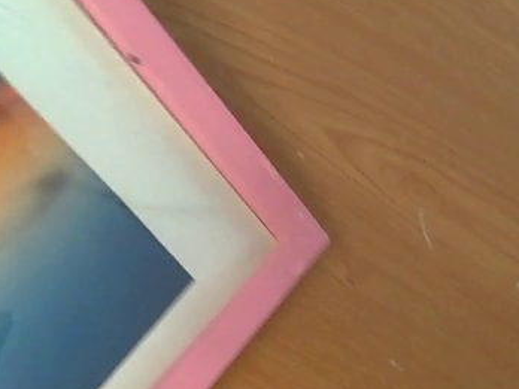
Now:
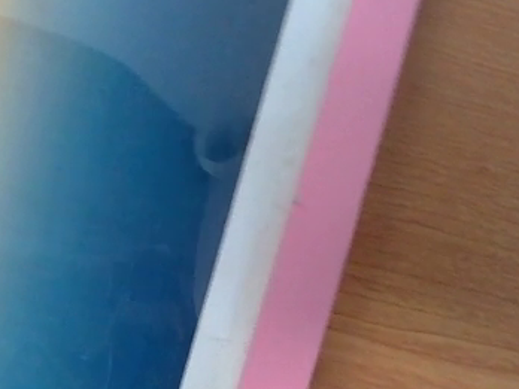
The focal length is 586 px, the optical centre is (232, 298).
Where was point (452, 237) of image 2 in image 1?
out of view
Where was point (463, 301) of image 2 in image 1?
out of view
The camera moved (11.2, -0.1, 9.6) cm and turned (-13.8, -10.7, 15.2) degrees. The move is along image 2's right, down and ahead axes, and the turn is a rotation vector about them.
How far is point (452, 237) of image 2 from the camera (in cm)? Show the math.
Same point in image 1: out of view, so can't triangulate
Depth ≈ 19.4 cm
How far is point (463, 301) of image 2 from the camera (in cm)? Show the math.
Same point in image 1: out of view, so can't triangulate
Depth ≈ 19.3 cm
